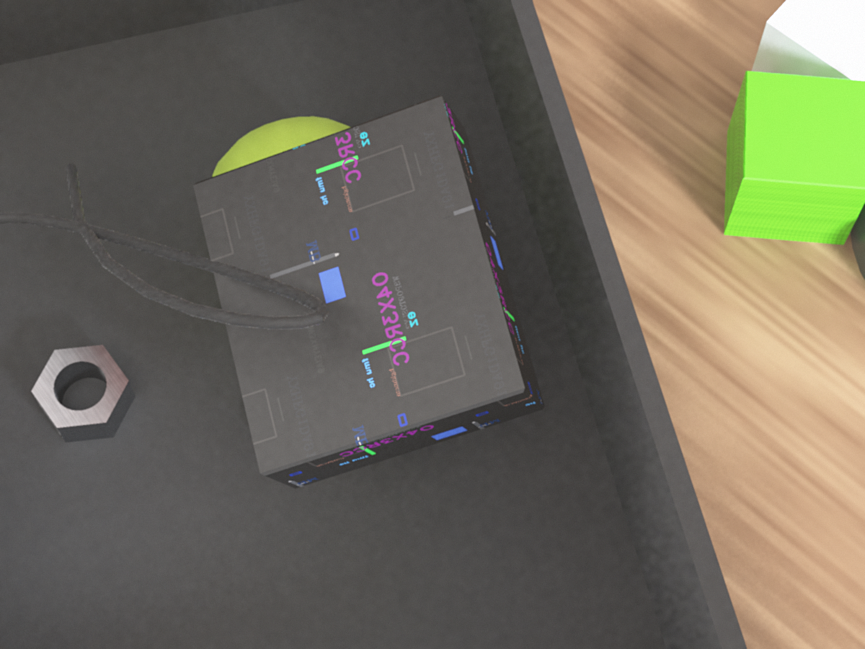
Input: What's the camera's distance to the box near 383,289?
Output: 459 millimeters
Input: How far off is the nut near 74,371 from whoever took this picture?
Output: 536 millimeters
Input: Quick one: depth of the block near 796,158?
Output: 533 millimeters
Input: Say the depth of the spot at 739,349.
Output: 550 millimeters
Input: Depth to the spot at 189,317, please.
Output: 552 millimeters
Input: From the camera's point of view, is the spot at 624,411 or the spot at 351,21 farther away?
Output: the spot at 351,21
